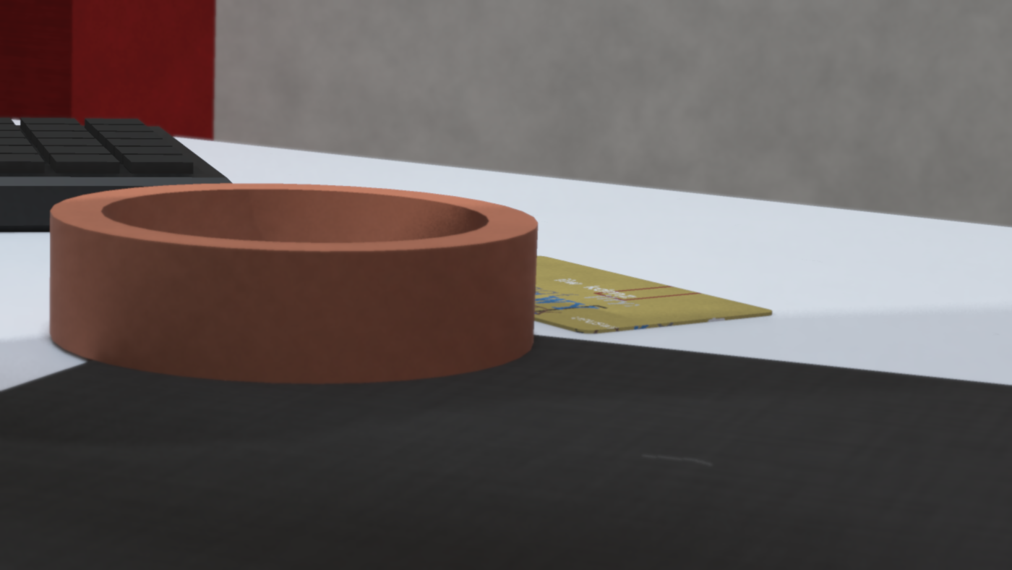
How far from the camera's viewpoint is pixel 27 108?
235.0 cm

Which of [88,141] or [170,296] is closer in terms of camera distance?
[170,296]

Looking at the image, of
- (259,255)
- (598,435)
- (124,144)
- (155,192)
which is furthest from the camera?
(124,144)

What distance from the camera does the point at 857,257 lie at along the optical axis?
604 mm

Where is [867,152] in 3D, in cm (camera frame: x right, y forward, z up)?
(39.7, 258.9, 14.6)

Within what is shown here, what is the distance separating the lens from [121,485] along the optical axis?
0.347m

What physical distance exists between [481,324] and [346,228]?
2.89 inches

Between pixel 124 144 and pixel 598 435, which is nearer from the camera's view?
pixel 598 435

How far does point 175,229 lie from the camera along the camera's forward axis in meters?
0.492

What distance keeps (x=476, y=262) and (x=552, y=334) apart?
0.052 m

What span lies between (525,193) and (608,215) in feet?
0.157

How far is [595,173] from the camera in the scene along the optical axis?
100.99 inches

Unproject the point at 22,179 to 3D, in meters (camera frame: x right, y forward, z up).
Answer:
(-0.121, 0.590, 0.026)

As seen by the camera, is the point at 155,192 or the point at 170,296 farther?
the point at 155,192

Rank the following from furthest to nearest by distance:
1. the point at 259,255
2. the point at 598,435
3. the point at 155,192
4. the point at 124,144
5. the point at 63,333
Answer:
the point at 124,144, the point at 155,192, the point at 63,333, the point at 259,255, the point at 598,435

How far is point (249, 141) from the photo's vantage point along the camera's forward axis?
2.524m

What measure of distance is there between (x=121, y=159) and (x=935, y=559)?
34.9 centimetres

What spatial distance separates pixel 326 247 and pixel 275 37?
2.111 meters

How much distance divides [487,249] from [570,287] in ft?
0.331

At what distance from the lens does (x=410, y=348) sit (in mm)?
428

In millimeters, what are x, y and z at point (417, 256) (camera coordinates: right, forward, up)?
(-16, 426, 5)

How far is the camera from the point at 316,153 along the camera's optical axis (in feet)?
2.598

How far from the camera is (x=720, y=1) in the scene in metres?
2.546
